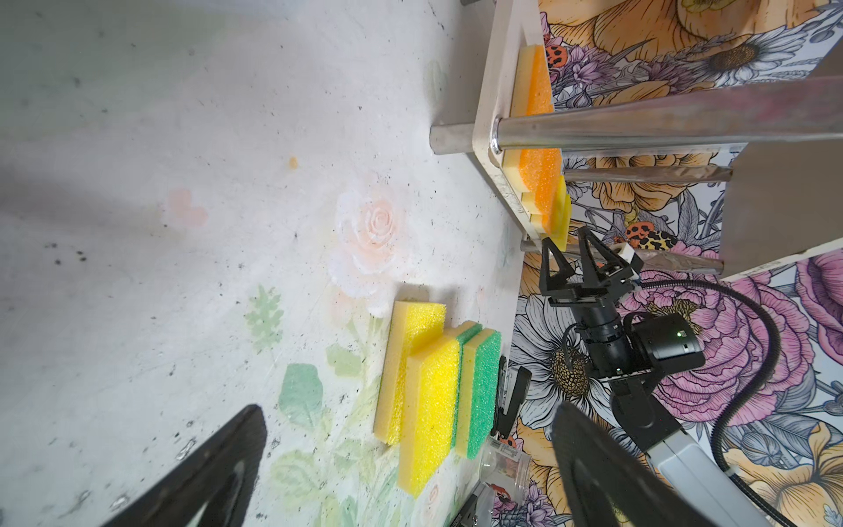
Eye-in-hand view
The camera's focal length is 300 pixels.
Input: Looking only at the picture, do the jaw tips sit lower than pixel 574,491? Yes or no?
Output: No
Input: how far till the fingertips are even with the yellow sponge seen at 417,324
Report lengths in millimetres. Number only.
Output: 149
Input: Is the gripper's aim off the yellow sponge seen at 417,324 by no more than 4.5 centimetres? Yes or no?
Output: No
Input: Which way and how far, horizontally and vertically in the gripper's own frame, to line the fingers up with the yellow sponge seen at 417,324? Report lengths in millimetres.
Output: right: 4, down: 84
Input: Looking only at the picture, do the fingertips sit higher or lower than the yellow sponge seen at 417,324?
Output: Lower
